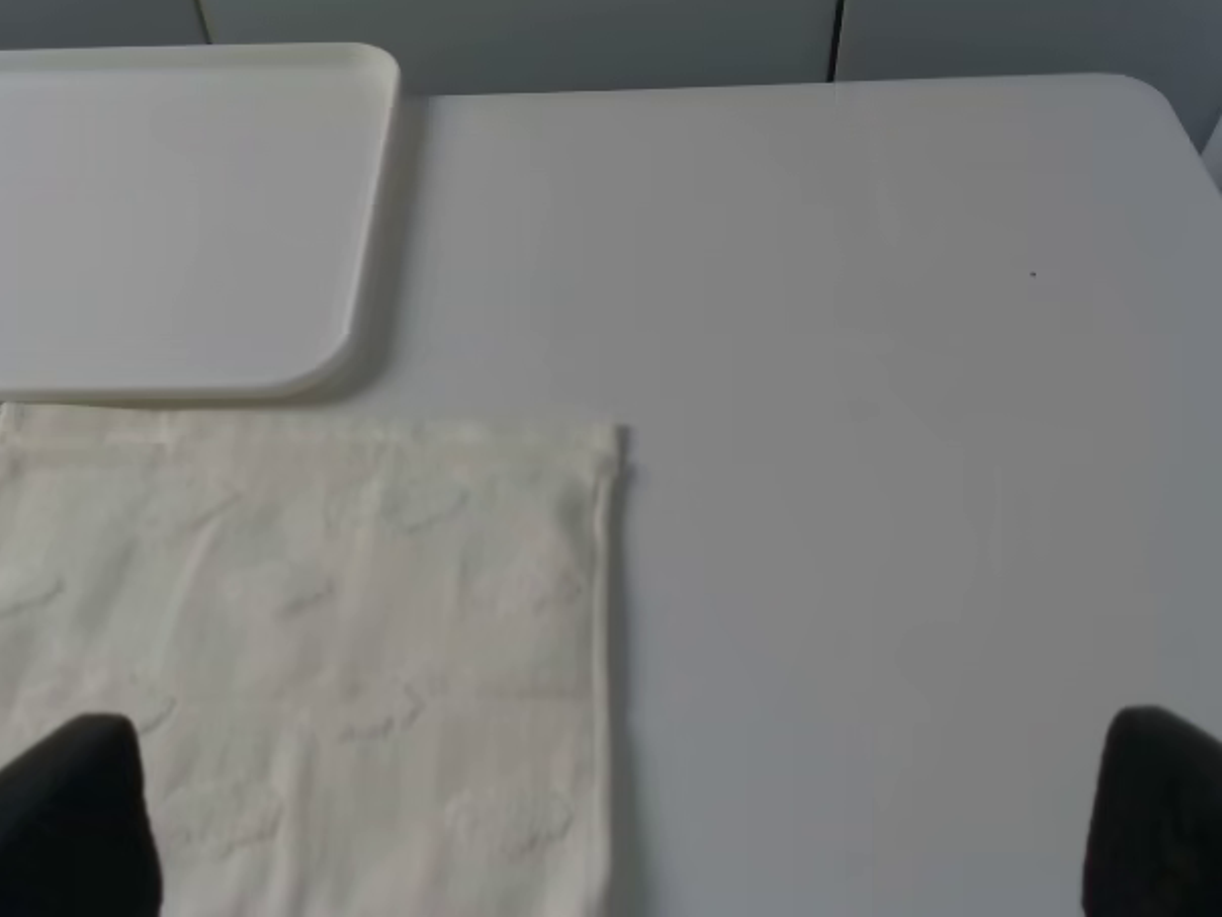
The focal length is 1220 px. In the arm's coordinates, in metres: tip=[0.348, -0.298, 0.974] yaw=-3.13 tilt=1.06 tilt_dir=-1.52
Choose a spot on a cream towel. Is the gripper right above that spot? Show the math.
Cream towel: at (314, 636)
Spot straight below the gripper: below the image
Offset right in the image ≈ -0.112 m
Offset up in the image ≈ 0.160 m
Image right, in the arm's axes = (cos(yaw), sin(yaw)) = (cos(-3.13), sin(-3.13)) = (-1.000, -0.012)
Image up, in the arm's axes = (-sin(yaw), cos(yaw)) = (0.012, -1.000)
Move = offset right × image right + offset up × image up = -0.112 × (-1.000, -0.012) + 0.160 × (0.012, -1.000) = (0.114, -0.159) m
Target = tip + move = (0.348, -0.298) + (0.114, -0.159) = (0.462, -0.457) m
Length of the move = √(0.114² + (-0.159)²) = 0.196 m
Lined up (within 0.02 m)? 0.196 ≥ 0.02, so no
